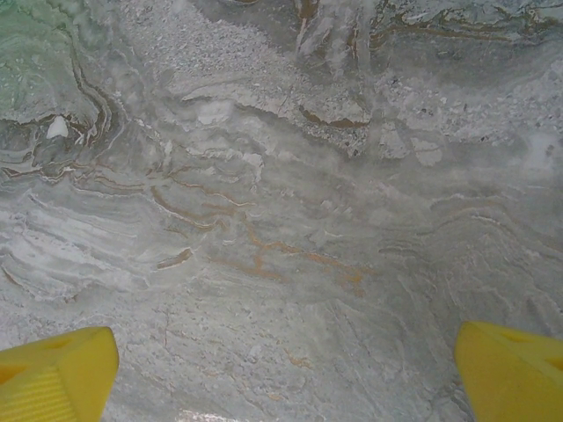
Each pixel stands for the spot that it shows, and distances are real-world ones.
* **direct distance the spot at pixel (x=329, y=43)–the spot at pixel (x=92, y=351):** 18.6 centimetres
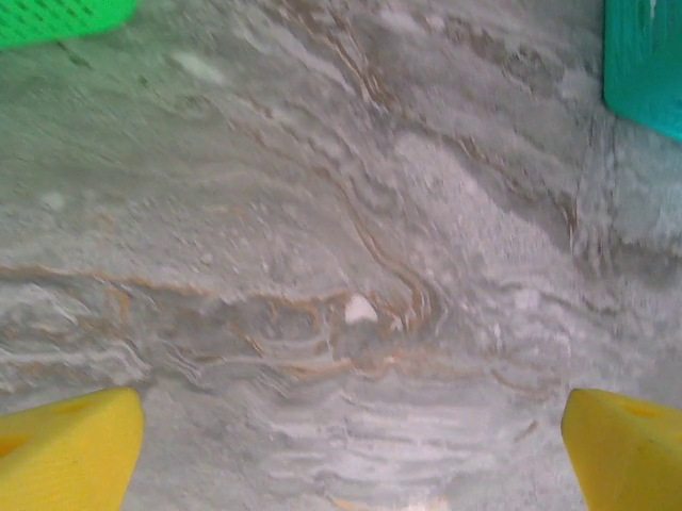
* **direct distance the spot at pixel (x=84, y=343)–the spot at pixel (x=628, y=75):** 43.4 centimetres
